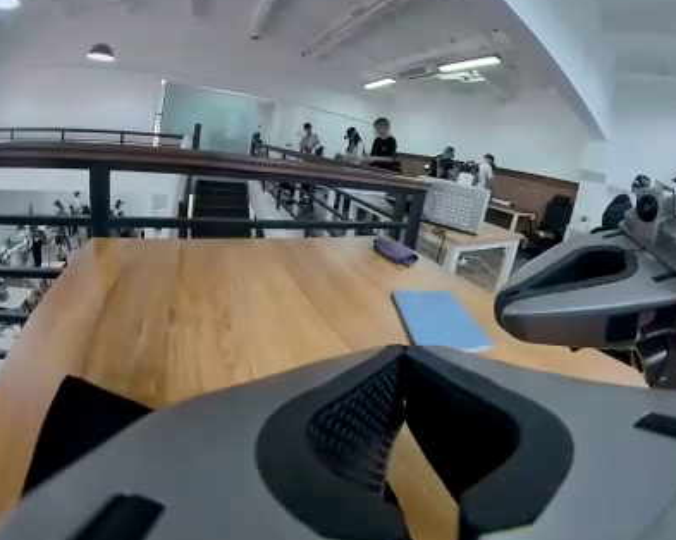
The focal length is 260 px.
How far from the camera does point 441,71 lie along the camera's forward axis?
316.1 centimetres

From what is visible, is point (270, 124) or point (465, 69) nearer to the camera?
point (465, 69)

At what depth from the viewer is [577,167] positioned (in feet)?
8.676

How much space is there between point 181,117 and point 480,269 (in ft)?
20.006

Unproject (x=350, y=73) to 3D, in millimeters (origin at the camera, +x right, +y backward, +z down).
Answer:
(91, -4884, -4420)

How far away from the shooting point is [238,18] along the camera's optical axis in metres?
3.417

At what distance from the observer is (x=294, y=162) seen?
0.878 meters

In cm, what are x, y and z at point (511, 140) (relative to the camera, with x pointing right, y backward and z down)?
(293.1, -342.4, -217.4)

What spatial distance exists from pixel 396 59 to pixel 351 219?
13.627 feet

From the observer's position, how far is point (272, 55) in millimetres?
4362

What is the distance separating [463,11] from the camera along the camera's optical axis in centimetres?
201.7

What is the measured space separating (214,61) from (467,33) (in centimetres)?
471.0

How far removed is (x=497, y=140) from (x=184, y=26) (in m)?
6.328

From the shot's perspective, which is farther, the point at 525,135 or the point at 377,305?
the point at 525,135

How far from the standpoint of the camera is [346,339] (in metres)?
0.455

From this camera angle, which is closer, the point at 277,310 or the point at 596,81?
the point at 277,310

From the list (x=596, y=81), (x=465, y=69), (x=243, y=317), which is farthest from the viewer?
(x=465, y=69)

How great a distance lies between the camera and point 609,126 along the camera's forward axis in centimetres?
194.5

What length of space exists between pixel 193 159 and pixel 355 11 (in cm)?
410.3

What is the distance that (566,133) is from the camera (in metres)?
2.628

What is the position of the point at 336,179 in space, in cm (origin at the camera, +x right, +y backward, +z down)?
(-1.4, -95.3, -33.9)

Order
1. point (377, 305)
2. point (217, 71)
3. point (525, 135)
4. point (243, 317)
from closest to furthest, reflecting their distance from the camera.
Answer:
point (243, 317) < point (377, 305) < point (525, 135) < point (217, 71)

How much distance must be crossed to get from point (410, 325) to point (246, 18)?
18.865 ft
